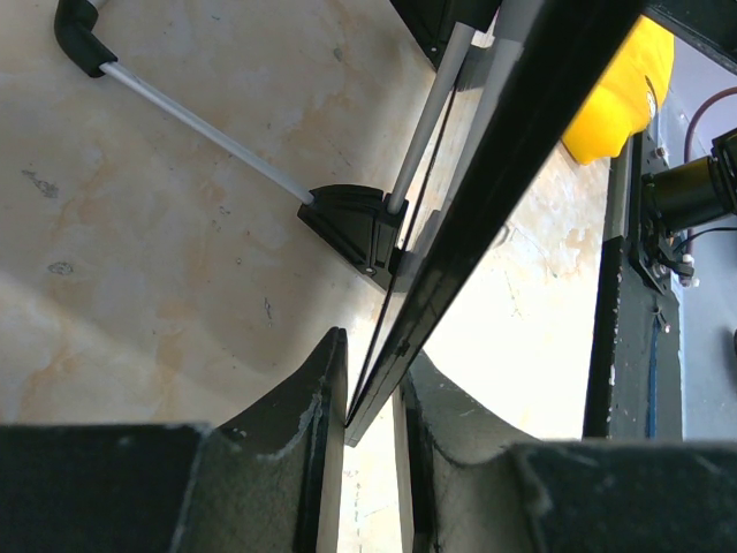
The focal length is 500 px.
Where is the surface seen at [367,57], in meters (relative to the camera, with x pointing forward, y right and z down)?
(0.259, 0.000, -0.115)

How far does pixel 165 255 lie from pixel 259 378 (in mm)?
53

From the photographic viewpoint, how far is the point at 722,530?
2.9 cm

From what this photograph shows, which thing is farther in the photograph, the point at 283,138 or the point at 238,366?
the point at 283,138

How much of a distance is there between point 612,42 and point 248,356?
156 mm

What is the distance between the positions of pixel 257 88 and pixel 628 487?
0.207m

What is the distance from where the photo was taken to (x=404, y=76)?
10.92 inches

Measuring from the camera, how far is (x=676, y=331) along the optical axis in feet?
1.522

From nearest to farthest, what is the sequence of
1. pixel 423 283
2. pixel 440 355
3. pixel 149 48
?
pixel 423 283
pixel 149 48
pixel 440 355

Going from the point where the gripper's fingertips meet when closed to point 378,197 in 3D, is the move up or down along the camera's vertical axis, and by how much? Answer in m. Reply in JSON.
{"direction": "up", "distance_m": 0.048}

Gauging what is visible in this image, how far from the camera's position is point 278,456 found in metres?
0.057

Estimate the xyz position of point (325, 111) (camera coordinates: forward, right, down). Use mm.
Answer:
(229, -20, -76)

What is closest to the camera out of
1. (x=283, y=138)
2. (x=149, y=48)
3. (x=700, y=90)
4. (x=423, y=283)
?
(x=423, y=283)

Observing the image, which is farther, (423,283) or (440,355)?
(440,355)

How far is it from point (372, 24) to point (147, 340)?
0.207 meters

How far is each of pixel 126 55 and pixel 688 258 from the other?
1.759ft

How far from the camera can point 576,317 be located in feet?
1.155

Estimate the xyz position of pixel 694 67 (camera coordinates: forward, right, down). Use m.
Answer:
(0.678, 0.450, -0.288)

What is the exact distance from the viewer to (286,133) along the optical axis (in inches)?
8.28

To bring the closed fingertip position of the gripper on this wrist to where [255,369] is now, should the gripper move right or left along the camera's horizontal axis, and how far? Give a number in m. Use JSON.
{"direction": "left", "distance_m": 0.040}

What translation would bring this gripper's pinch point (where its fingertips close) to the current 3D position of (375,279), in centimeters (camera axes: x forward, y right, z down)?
(7.2, 0.3, -1.8)

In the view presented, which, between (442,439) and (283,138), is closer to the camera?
(442,439)

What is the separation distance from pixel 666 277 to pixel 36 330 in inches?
19.94

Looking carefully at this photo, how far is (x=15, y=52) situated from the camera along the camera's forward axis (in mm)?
148

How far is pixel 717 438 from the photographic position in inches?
18.76

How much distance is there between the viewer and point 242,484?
4.5 centimetres

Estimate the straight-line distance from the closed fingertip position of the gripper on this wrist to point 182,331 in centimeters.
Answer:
6.2
